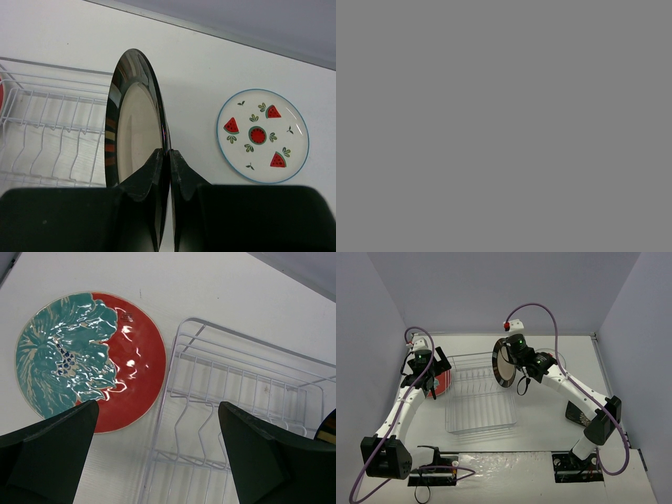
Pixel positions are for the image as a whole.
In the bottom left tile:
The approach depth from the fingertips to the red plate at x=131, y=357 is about 6.0 inches.
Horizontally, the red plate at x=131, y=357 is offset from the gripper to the left.
